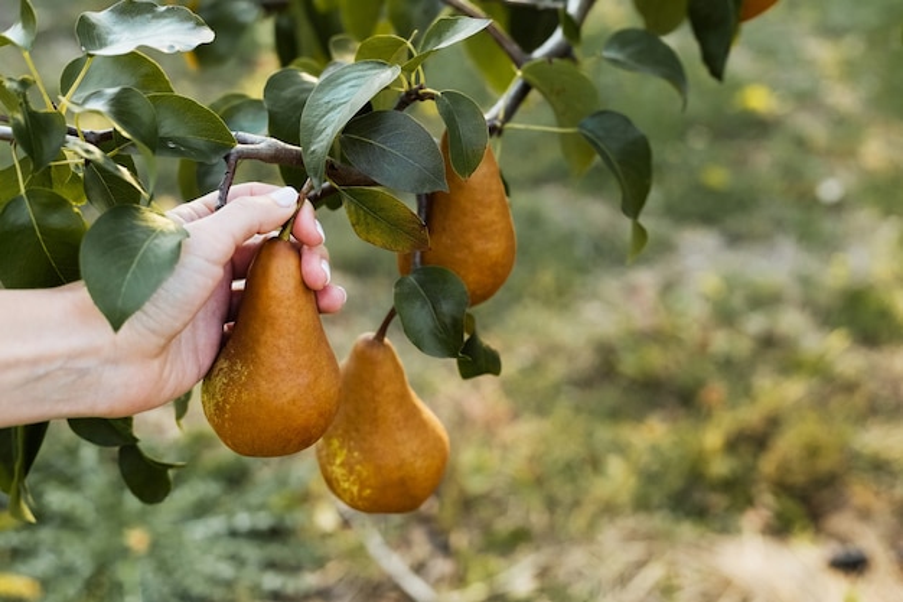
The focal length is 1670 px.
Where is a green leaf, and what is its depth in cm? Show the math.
Pixel: (129, 259)
Edges: (101, 312), (153, 211)
Size in pixels = sqrt((153 - 101)^2 + (312 - 211)^2) = 114 px
Actual size ≈ 5.3 cm
Depth = focal length * actual size / size in pixels = 1670 * 5.3 / 114 = 77.6 cm
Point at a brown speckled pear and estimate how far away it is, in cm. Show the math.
Pixel: (273, 364)
Edges: (264, 454), (284, 243)
Size in pixels = sqrt((284 - 264)^2 + (454 - 243)^2) = 212 px
Actual size ≈ 11.1 cm
Depth = focal length * actual size / size in pixels = 1670 * 11.1 / 212 = 87.4 cm
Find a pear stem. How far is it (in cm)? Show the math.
Pixel: (297, 210)
Edges: (282, 238), (309, 178)
Size in pixels = sqrt((309 - 282)^2 + (238 - 178)^2) = 66 px
Actual size ≈ 3.6 cm
Depth = focal length * actual size / size in pixels = 1670 * 3.6 / 66 = 91.1 cm
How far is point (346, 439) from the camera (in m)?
1.01
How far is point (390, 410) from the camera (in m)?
1.01
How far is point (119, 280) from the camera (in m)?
0.77
